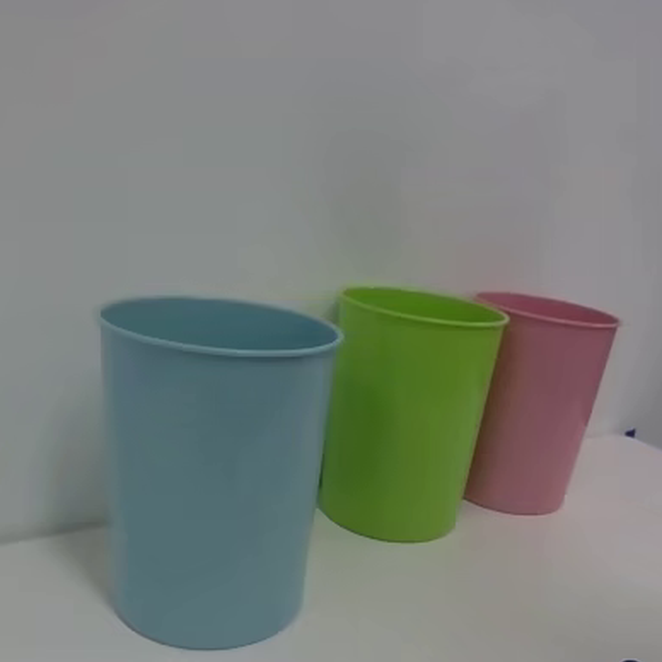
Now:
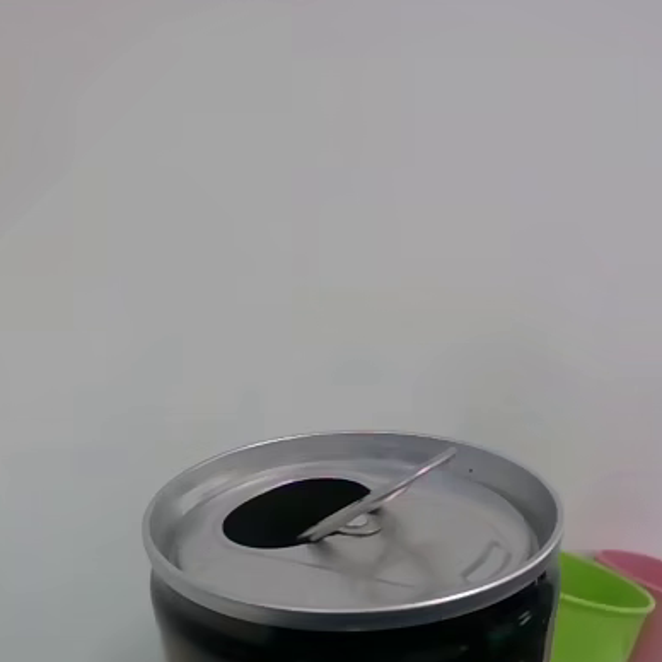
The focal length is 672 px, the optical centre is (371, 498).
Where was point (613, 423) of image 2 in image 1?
[475, 169]
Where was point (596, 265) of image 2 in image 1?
[434, 4]
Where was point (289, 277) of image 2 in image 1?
[132, 52]
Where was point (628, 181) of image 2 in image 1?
out of view
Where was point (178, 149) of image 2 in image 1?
out of view
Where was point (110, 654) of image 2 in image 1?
[58, 424]
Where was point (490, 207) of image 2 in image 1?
out of view
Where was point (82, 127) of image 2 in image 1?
out of view
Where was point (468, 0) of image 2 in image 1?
out of view
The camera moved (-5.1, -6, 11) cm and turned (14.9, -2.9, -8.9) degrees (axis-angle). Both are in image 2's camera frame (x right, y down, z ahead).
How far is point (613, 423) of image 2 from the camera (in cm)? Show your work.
Match in image 1: (475, 169)
Lens distortion: small
Corrected for the turn = (475, 169) rotated by (-14.9, 2.9, 8.9) degrees = (533, 383)
Disparity in x = 533 − 613 = -80 px
Pixels from centre = 533 − 371 = 162 px
Depth = (focal length × move right − pixels from centre × move ahead) ÷ disparity = (672 × (-5.1) − 162 × 11) ÷ (-80) = (-3427.2 − 1782) ÷ (-80) = -5209.2 ÷ (-80) = 65.1 cm
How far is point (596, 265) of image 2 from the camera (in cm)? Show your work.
Match in image 1: (434, 4)
Lens distortion: small
Corrected for the turn = (434, 4) rotated by (-14.9, 2.9, 8.9) degrees = (512, 247)
Disparity in x = 512 − 596 = -84 px
Pixels from centre = 512 − 371 = 141 px
Depth = (focal length × move right − pixels from centre × move ahead) ÷ disparity = (672 × (-5.1) − 141 × 11) ÷ (-84) = (-3427.2 − 1551) ÷ (-84) = -4978.2 ÷ (-84) = 59.3 cm
